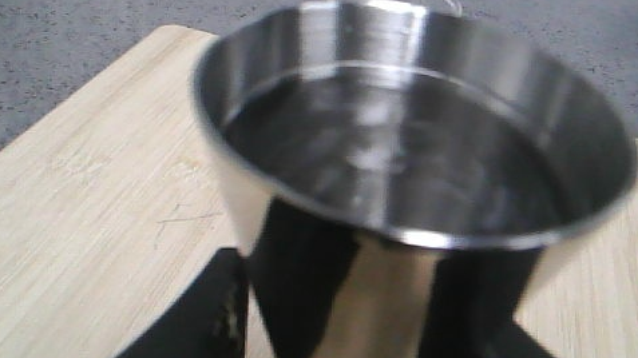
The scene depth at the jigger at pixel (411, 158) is 3.9 in.
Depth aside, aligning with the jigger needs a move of 0.5 in right and 1.2 in up.
